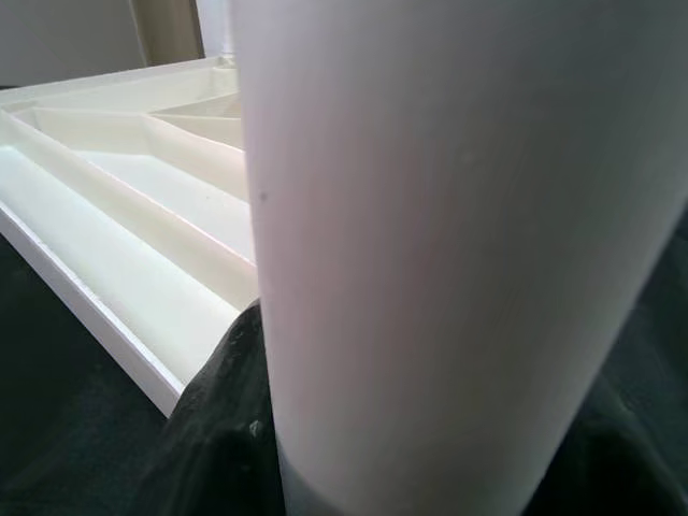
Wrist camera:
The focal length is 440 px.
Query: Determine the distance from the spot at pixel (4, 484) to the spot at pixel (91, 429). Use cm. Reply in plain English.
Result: Measured in 3D, the distance from the spot at pixel (4, 484) to the spot at pixel (91, 429) is 2.4 cm.
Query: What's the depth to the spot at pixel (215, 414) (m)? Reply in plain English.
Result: In this image, the depth of the spot at pixel (215, 414) is roughly 0.057 m.
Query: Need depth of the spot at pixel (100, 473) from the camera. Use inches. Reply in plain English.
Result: The range from the camera to the spot at pixel (100, 473) is 5.2 in.
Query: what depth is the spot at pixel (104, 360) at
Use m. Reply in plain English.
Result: The range from the camera to the spot at pixel (104, 360) is 0.166 m.
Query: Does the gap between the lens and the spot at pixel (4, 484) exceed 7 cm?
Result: yes
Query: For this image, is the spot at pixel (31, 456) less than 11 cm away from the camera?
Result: no
